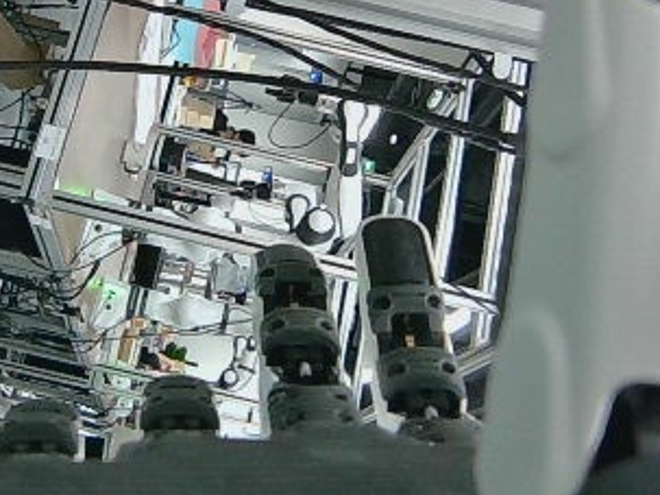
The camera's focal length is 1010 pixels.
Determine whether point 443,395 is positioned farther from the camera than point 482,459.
yep
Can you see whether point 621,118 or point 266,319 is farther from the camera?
point 266,319
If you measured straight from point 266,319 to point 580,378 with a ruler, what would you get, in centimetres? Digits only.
15.6
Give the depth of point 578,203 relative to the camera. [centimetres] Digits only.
8.1
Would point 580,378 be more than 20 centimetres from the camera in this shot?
nope
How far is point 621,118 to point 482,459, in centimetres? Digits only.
3.4
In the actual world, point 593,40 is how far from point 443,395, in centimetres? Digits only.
16.0
